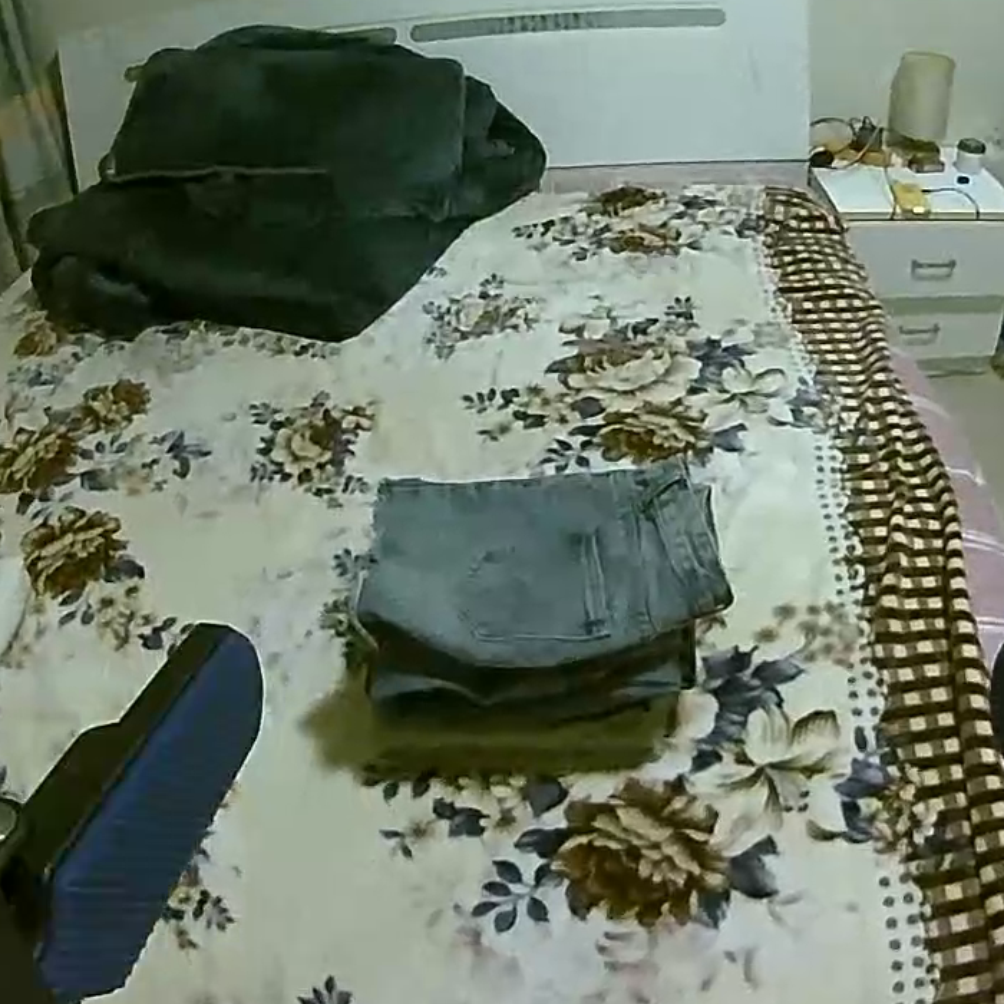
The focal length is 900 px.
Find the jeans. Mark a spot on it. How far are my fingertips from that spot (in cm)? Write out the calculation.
Where the fingertips would meet: at (633, 621), depth ~ 12.9 cm
Jeans: at (554, 598), depth ~ 73.8 cm
Forward = object depth - fingertip depth = 73.8 - 12.9 = 60.9 cm
Right of the fingertips ~ -6.1 cm
Down from the fingertips ~ 15.2 cm
Total distance = sqrt(forward**2 + right**2 + down**2) = sqrt(60.9**2 + (-6.1)**2 + 15.2**2) = 63.1 cm
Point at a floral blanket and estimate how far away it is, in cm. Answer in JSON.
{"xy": [769, 987], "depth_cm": 59.0}
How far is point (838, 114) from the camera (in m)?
1.979
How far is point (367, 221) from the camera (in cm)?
142.7
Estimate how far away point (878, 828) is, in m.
0.697
